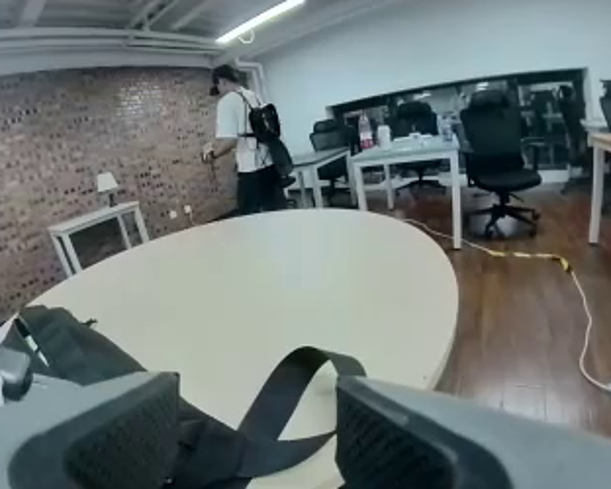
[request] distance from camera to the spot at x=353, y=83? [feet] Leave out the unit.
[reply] 13.2
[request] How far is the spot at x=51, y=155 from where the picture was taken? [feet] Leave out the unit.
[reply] 7.3
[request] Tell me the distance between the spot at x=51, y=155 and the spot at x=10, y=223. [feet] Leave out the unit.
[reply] 2.6
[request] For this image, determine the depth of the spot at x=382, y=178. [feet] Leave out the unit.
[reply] 15.2
